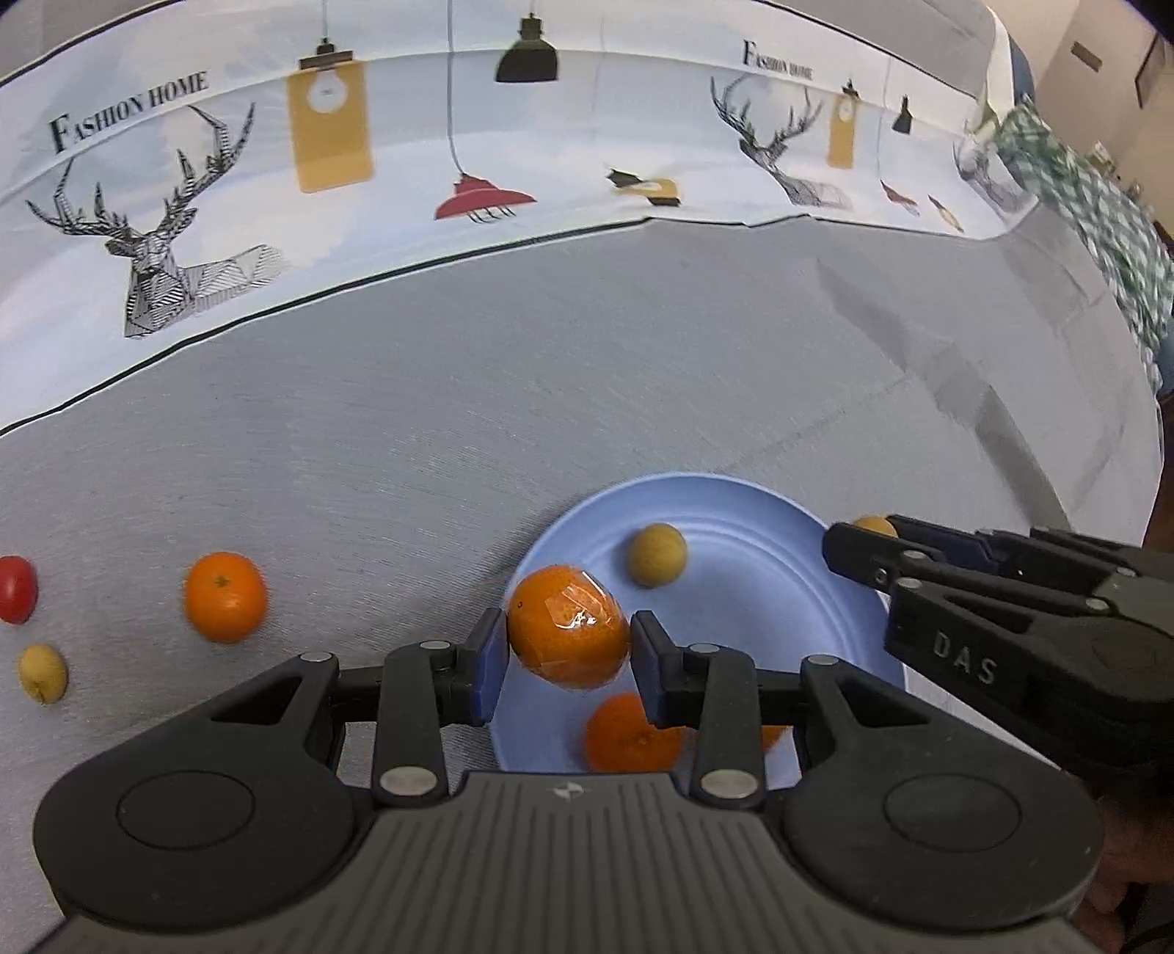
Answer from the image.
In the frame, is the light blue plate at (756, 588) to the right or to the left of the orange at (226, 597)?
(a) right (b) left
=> a
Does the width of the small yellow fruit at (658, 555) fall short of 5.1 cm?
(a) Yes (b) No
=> a
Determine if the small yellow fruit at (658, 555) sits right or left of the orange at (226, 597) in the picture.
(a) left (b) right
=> b
